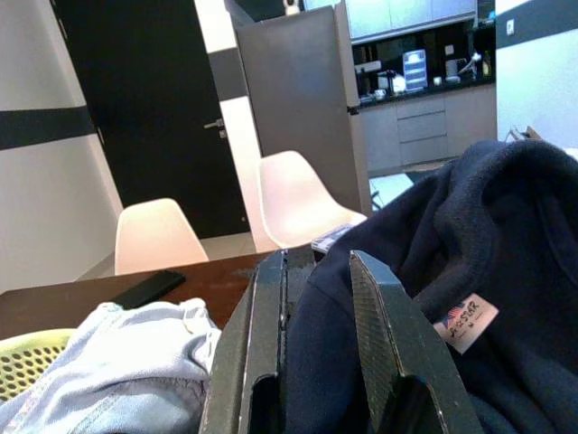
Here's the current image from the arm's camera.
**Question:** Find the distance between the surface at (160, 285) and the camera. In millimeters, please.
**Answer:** 672 mm

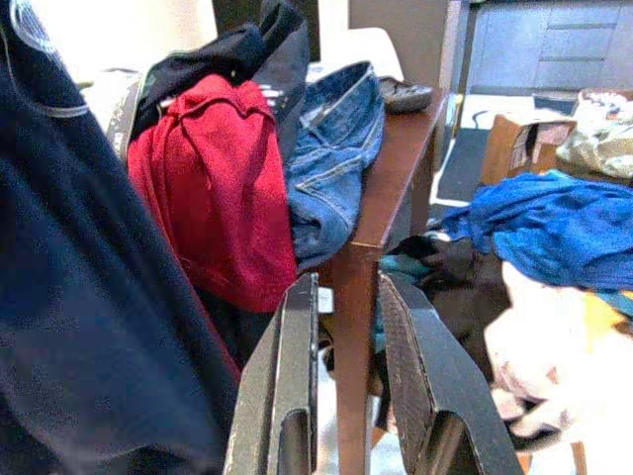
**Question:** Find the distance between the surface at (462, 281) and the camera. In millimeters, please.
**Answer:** 452 mm

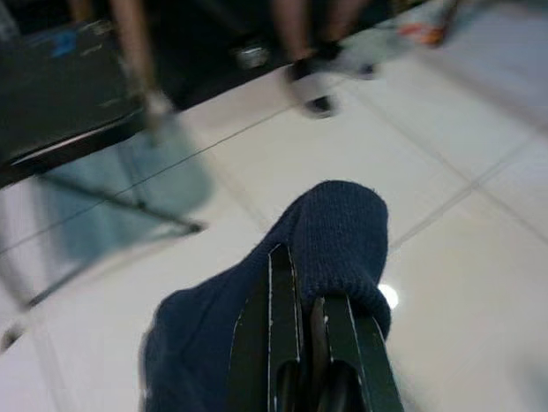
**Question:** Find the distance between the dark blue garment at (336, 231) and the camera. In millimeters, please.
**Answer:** 91 mm

